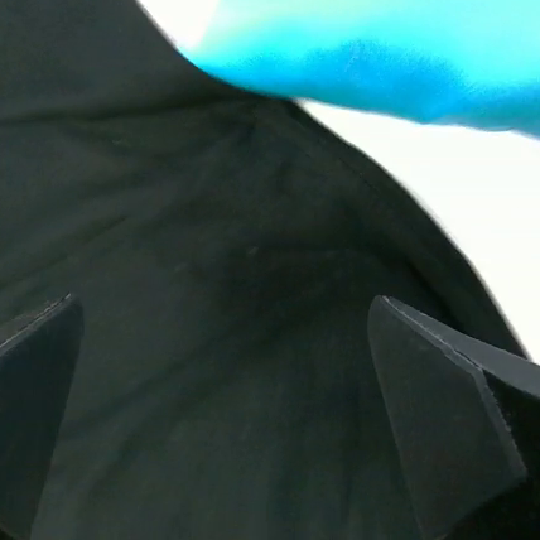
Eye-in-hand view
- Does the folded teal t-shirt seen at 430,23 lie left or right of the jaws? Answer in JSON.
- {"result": "right"}
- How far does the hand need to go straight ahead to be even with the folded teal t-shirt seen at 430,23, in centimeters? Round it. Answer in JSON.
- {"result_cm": 7}
